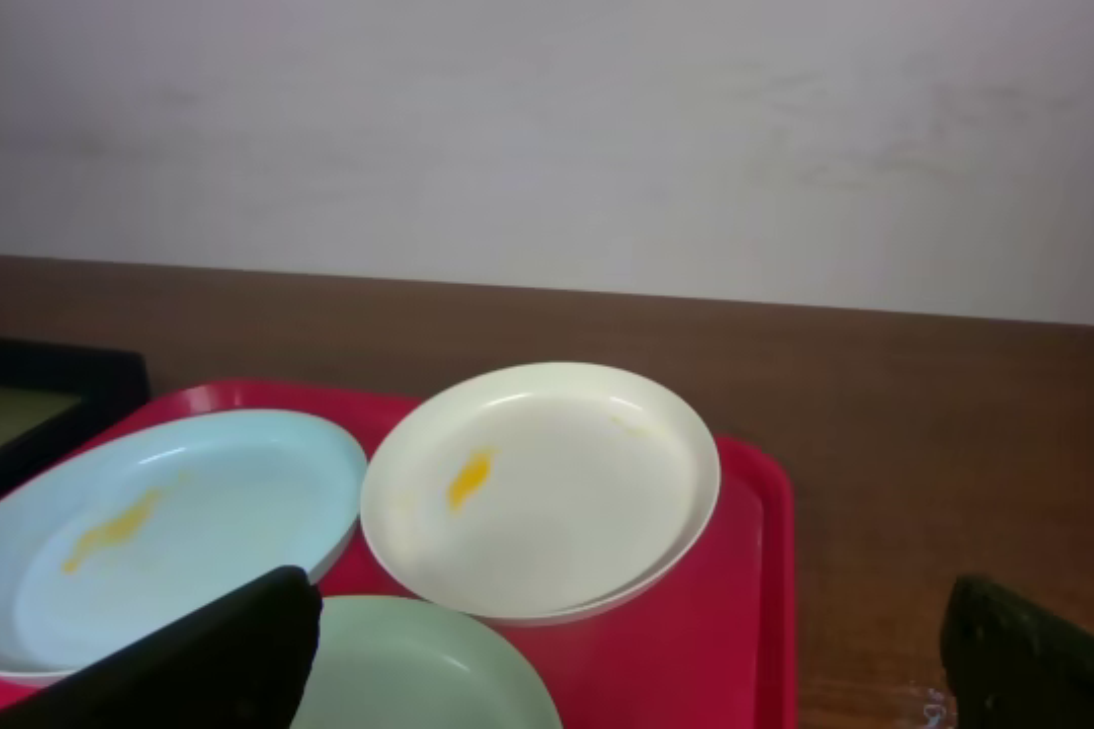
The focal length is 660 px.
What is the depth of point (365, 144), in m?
0.61
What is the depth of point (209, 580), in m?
0.31
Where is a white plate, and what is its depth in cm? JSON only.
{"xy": [539, 489], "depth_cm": 36.6}
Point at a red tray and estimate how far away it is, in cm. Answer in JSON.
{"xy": [679, 661], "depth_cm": 28.1}
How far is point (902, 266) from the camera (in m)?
0.60
